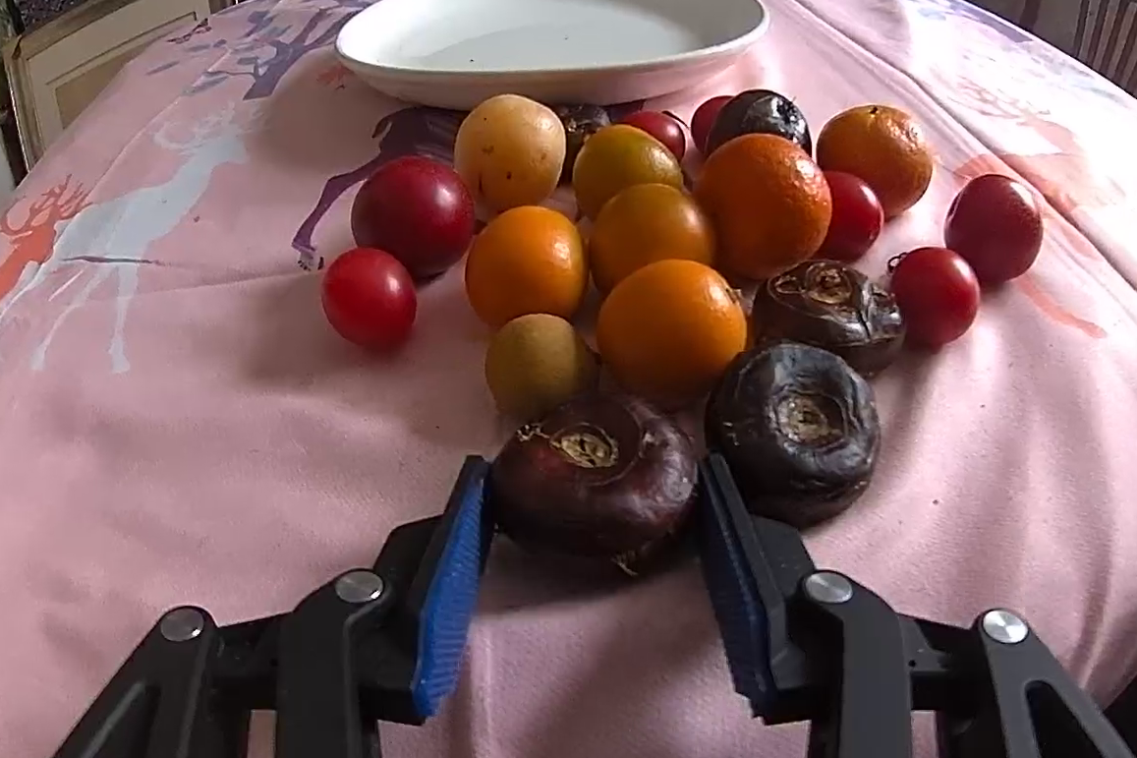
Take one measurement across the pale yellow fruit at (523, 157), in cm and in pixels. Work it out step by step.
Actual size ≈ 4.0 cm
Endpoints: (455, 143), (563, 165)
Apparent size = √((563 - 455)² + (165 - 143)²) = 110 px
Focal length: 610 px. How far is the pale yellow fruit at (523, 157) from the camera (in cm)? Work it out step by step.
Depth = focal length · actual size / apparent size = 610 · 4.0 / 110 = 22.2 cm
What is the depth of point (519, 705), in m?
0.094
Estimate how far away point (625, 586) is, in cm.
11.4
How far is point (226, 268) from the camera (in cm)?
21.1
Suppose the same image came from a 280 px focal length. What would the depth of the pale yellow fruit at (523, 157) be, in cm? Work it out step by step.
Depth = focal length · actual size / apparent size = 280 · 4.0 / 110 = 10.2 cm
